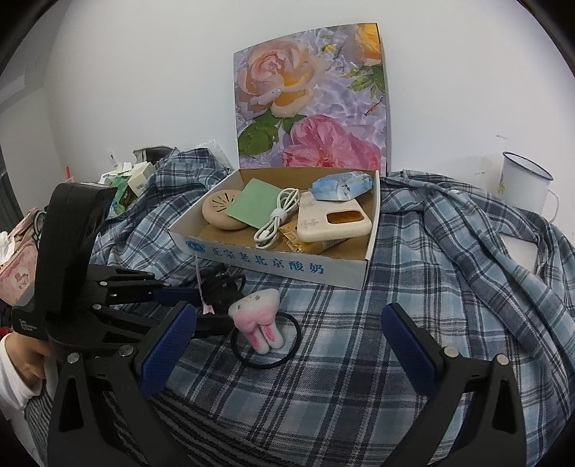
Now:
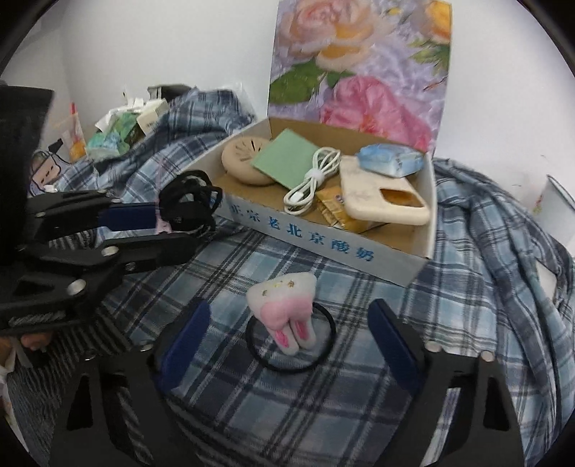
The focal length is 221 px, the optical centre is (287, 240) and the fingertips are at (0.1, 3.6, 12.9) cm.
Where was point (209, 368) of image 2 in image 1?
[204, 372]
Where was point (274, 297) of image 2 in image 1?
[246, 309]
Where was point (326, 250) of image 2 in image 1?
[288, 272]
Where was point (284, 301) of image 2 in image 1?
[252, 311]
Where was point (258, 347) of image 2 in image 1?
[241, 352]
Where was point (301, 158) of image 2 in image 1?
[267, 201]
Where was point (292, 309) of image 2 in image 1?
[258, 316]
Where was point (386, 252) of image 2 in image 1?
[331, 262]
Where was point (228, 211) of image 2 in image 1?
[211, 254]
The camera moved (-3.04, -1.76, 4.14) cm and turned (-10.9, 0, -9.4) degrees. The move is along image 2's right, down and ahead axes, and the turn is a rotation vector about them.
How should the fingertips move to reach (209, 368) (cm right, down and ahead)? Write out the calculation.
In image 1: (204, 372)
Lens distortion: large, but it mostly cancels out here
Corrected for the turn = (204, 372) rotated by (10.9, 0, 9.4) degrees = (195, 307)
Disparity in y = 307 - 368 = -61 px
Pixels from centre = 307 - 240 = 67 px
Depth = (focal length × move down - pixels from centre × move ahead) / disparity = (221 × (-1.76) - 67 × 4.14) / (-61) = (-388.96 - 277.38) / (-61) = -666.34 / (-61) = 10.9 cm
Right of the camera ≈ -4.6 cm
Down from the camera ≈ 7.6 cm
From the fingertips = (right, down, depth) - fingertips = (-4.6, 7.6, 10.9) - (0.1, 3.6, 12.9) = (-4.7, 4.0, -2.0) cm
If I closed now, would that point be between the fingertips? no
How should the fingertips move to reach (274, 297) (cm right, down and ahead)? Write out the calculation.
In image 1: (246, 309)
Lens distortion: small
Corrected for the turn = (246, 309) rotated by (10.9, 0, 9.4) degrees = (241, 258)
Disparity in y = 258 - 297 = -39 px
Pixels from centre = 258 - 240 = 18 px
Depth = (focal length × move down - pixels from centre × move ahead) / disparity = (221 × (-1.76) - 18 × 4.14) / (-39) = (-388.96 - 74.52) / (-39) = -463.48 / (-39) = 11.9 cm
Right of the camera = (x - centre x) × depth / focal length = (274 - 287) × 11.9 / 221 = -0.7 cm
Down from the camera = (y - centre y) × depth / focal length = (297 - 240) × 11.9 / 221 = 3.1 cm
From the fingertips = (right, down, depth) - fingertips = (-0.7, 3.1, 11.9) - (0.1, 3.6, 12.9) = (-0.8, -0.5, -1.0) cm
If I closed now, would that point be between the fingertips? yes
